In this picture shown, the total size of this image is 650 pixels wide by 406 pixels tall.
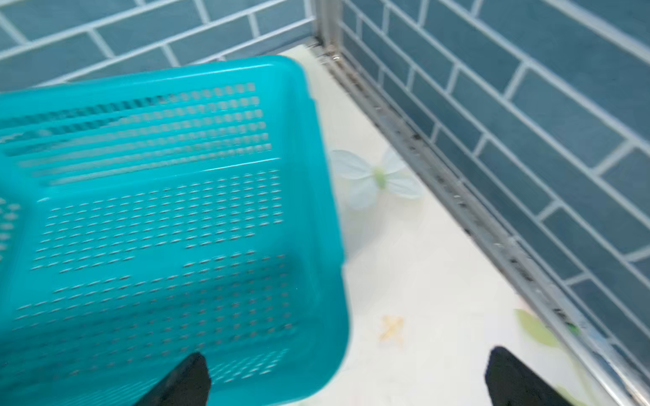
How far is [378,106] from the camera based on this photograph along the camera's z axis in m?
0.409

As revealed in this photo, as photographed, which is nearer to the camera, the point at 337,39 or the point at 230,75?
the point at 230,75

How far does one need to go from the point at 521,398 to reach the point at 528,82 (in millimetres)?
264

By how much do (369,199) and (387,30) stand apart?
0.237 m

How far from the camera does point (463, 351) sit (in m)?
0.251

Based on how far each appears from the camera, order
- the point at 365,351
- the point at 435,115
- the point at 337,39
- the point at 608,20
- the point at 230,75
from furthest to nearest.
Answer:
the point at 337,39, the point at 435,115, the point at 230,75, the point at 365,351, the point at 608,20

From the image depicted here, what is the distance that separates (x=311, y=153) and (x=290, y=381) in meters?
0.150

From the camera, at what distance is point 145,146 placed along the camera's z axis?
1.085 feet

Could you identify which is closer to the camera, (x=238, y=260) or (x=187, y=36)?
(x=238, y=260)

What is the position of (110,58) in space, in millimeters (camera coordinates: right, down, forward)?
(-270, -170, 368)

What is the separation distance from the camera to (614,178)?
212mm

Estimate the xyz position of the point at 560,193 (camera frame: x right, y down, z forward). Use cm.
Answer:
(22.3, -0.9, 25.8)

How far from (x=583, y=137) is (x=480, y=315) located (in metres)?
0.168

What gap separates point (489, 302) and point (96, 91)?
1.402 ft

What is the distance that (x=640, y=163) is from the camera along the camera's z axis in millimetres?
193

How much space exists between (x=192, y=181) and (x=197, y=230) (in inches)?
2.48

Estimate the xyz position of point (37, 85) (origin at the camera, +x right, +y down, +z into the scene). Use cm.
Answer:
(-35.0, -13.4, 36.0)

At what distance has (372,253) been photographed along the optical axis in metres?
0.297

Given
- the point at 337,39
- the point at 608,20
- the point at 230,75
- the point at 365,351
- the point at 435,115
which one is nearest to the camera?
the point at 608,20

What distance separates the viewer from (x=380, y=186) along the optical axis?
332 millimetres

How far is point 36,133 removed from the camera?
0.303m

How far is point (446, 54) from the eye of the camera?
1.036 feet

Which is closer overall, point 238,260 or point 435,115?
point 238,260
